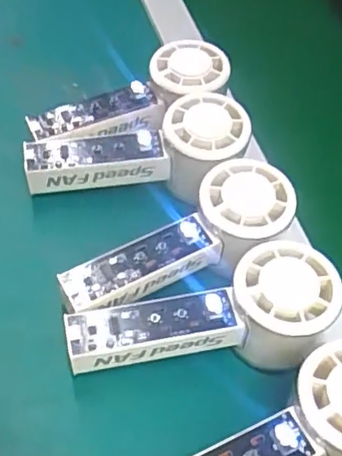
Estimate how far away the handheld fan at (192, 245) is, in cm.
35.2
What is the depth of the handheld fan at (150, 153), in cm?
39.7
